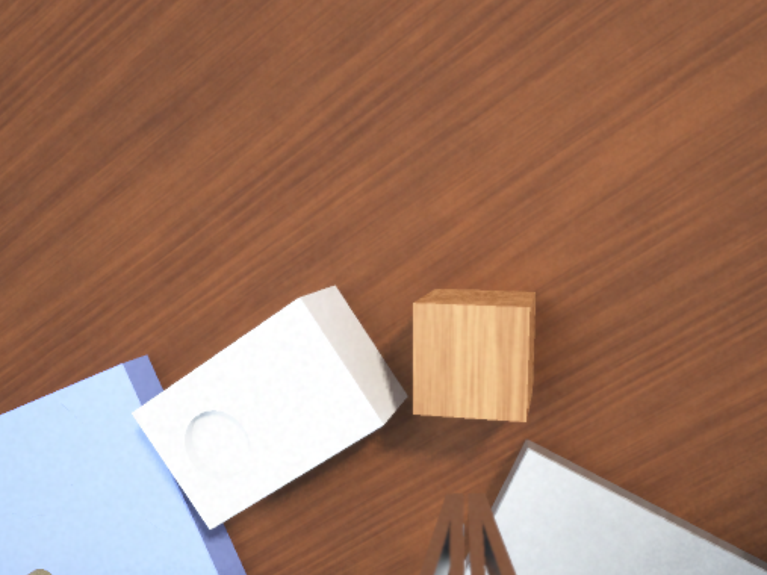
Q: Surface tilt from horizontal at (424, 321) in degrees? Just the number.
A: 0
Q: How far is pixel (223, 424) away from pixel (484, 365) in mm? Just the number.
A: 88
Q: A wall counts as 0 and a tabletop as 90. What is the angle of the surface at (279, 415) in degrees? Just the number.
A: 90
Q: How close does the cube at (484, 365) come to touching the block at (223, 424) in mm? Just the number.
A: 11
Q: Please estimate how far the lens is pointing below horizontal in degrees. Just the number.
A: 73
